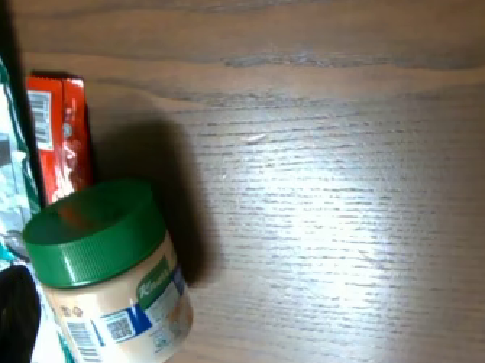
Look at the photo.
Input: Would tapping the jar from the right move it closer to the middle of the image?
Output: No
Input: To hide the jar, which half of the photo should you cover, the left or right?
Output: Left
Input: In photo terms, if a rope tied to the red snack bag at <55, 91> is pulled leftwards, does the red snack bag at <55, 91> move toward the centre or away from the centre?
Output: Away from the centre
